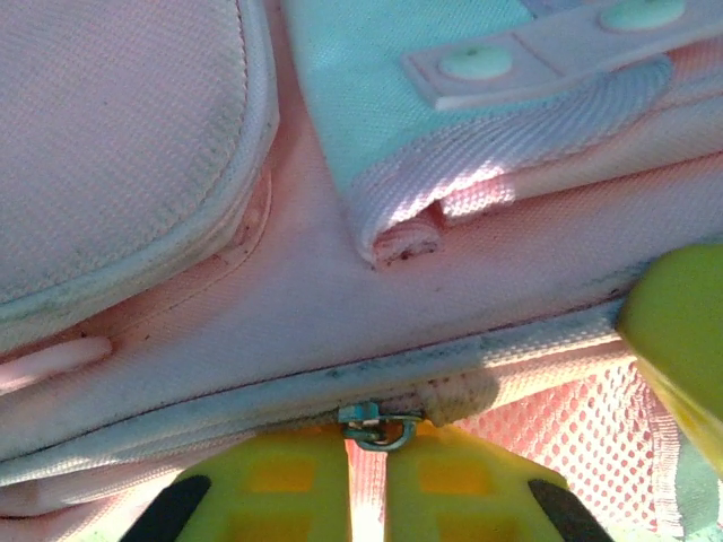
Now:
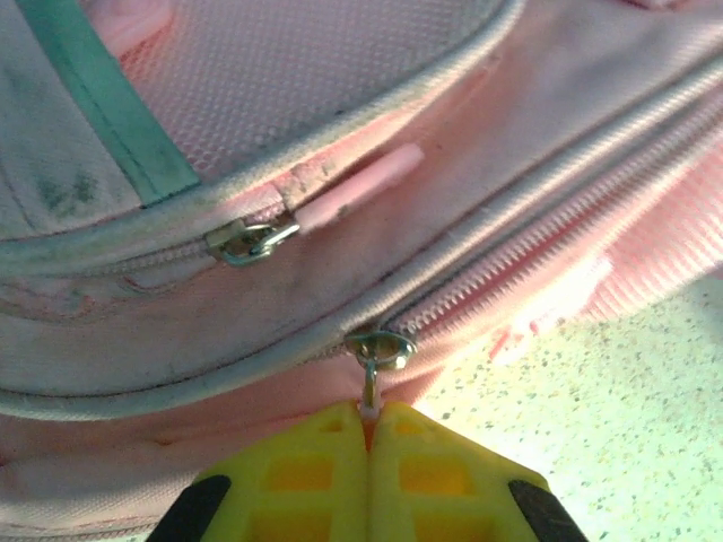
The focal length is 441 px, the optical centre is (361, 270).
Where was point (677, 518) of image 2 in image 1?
out of view
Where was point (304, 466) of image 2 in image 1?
on the gripper
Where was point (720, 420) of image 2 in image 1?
out of view
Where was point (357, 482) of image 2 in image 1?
on the gripper
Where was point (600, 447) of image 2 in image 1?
out of view
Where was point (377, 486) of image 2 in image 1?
on the gripper
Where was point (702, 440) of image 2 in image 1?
out of view
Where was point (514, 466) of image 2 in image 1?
on the gripper
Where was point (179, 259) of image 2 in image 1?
out of view
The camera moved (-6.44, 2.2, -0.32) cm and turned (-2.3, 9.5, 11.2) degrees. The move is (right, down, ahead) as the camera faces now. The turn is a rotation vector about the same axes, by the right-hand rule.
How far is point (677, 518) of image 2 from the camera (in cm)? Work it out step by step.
Match in image 1: out of view, so can't triangulate
Estimated depth: about 24.3 cm
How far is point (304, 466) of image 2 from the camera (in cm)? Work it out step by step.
Match in image 1: it moves with the camera, so can't triangulate
Estimated depth: about 7.0 cm
